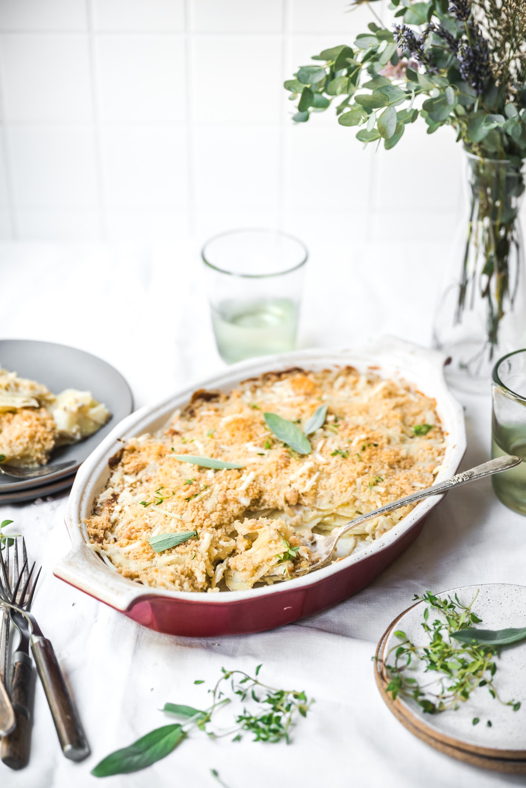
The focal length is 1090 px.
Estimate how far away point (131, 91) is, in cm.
110.7
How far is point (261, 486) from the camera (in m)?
0.758
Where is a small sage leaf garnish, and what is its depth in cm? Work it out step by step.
Position in the image: (141, 752)
Opposite edges: (93, 775), (184, 731)
Apparent size = √((184 - 93)² + (775 - 731)²) = 101 px
Actual size ≈ 5.8 cm
Distance = focal length × actual size / apparent size = 1090 × 5.8 / 101 = 62.6 cm
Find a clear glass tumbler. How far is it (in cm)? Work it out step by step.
Position in the image: (254, 291)
Opposite edges: (251, 357), (255, 229)
Apparent size = √((255 - 251)² + (357 - 229)²) = 128 px
Actual size ≈ 11.2 cm
Distance = focal length × actual size / apparent size = 1090 × 11.2 / 128 = 95.4 cm
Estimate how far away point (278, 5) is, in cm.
104.4
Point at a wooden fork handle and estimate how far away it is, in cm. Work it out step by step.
Position in the image: (59, 701)
Opposite edges: (37, 635), (79, 760)
Apparent size = √((79 - 37)² + (760 - 635)²) = 132 px
Actual size ≈ 7.8 cm
Distance = focal length × actual size / apparent size = 1090 × 7.8 / 132 = 64.4 cm
